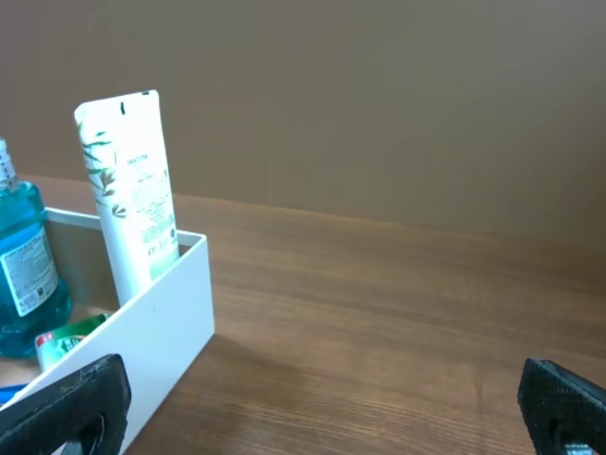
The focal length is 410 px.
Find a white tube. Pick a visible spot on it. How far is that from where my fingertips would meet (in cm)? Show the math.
Where the fingertips would meet: pixel (333, 377), depth ≈ 9.5 cm
White tube: pixel (118, 120), depth ≈ 25.4 cm
Forward = object depth - fingertip depth = 25.4 - 9.5 = 15.9 cm
Right of the fingertips ≈ -13.5 cm
Down from the fingertips ≈ -10.1 cm
Straight-line distance = √(forward² + right² + down²) = √(15.9² + (-13.5)² + (-10.1)²) = 23.2 cm
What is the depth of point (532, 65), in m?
0.497
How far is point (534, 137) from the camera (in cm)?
53.3
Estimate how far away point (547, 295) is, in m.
0.465
